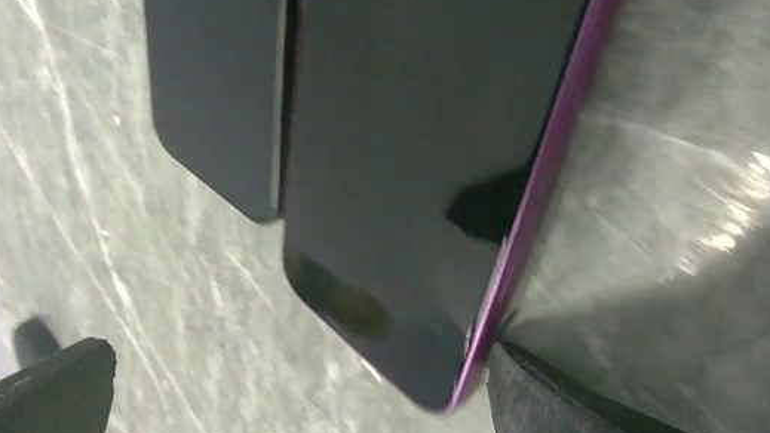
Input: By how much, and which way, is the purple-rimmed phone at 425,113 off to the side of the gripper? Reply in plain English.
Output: Roughly 2.6 cm right.
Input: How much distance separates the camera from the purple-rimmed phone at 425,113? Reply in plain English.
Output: Around 13.0 cm.
